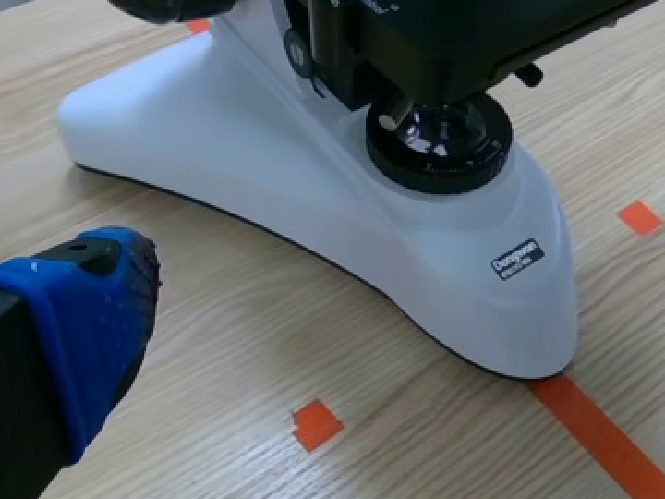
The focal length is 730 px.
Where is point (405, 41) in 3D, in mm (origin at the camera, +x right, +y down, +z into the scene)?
(20, -55, 195)

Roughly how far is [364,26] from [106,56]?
1.090 feet

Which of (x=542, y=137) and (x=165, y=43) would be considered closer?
(x=542, y=137)

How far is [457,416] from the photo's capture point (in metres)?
0.33

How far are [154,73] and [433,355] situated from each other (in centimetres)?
20.7

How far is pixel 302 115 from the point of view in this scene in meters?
0.34

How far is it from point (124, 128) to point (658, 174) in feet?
0.98

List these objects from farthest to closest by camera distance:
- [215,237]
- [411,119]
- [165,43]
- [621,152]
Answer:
[165,43], [621,152], [215,237], [411,119]

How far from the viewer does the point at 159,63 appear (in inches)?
15.45

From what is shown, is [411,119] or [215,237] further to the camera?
[215,237]

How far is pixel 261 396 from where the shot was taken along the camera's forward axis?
1.094 feet

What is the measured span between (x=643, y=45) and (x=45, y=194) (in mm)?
399

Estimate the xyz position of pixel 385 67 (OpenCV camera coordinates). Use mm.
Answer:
(15, -52, 208)

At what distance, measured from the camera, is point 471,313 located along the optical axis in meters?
0.30

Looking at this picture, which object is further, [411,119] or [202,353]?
[202,353]

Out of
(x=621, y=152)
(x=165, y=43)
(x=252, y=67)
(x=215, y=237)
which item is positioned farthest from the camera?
(x=165, y=43)

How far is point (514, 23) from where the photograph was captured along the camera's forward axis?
200mm

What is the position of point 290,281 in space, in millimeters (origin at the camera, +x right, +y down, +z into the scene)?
(-21, 17, 373)

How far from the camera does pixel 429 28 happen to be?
0.20 metres

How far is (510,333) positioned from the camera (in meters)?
0.31

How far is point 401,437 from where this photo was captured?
1.049 ft

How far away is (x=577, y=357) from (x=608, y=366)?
0.01 meters

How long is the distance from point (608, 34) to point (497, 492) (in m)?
0.34
